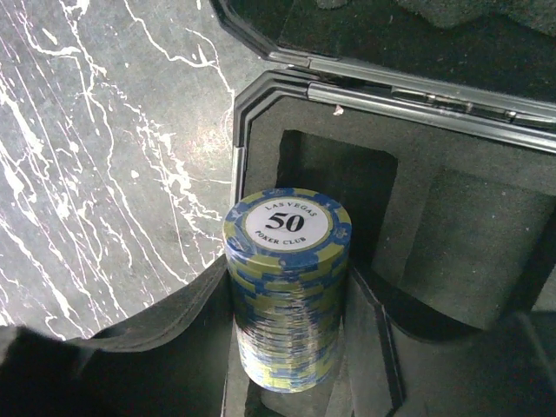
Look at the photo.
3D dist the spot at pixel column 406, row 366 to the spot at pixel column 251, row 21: 9cm
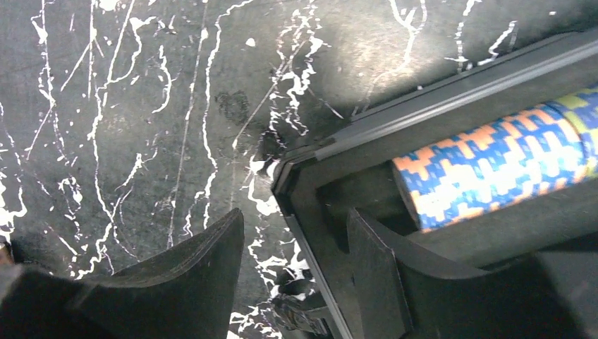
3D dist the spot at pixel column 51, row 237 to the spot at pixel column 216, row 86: 17cm
